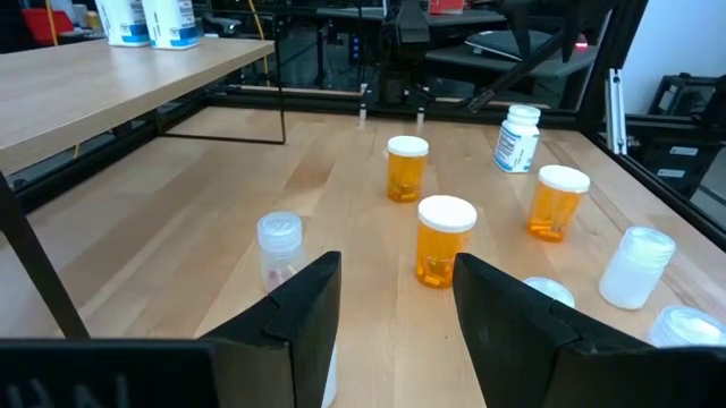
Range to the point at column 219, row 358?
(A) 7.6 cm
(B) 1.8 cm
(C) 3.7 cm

C

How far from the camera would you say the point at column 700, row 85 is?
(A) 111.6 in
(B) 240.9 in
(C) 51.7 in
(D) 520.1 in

A

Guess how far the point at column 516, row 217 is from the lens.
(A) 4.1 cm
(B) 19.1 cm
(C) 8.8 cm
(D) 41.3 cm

D

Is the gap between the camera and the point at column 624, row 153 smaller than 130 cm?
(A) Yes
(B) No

A

